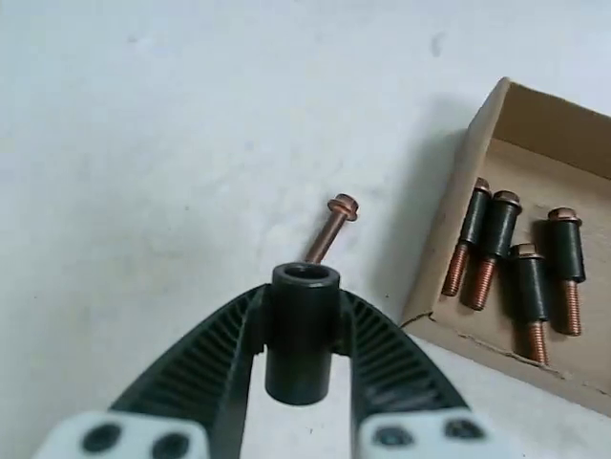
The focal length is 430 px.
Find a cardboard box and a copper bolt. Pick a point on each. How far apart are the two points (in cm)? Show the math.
Cardboard box: at (457, 206), depth ≈ 22.9 cm
Copper bolt: at (327, 230), depth ≈ 25.2 cm
Gap in the image plane ≈ 7.0 cm
Depth gap = 25.2 − 22.9 = 2.3 cm
Distance = √(gap in the image plane² + depth gap²) = √(7.0² + 2.3²) = 7.4 cm
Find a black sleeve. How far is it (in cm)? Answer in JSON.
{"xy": [301, 330], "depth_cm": 12.4}
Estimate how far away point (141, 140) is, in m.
0.276
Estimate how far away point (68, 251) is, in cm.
24.8
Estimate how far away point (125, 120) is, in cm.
28.0
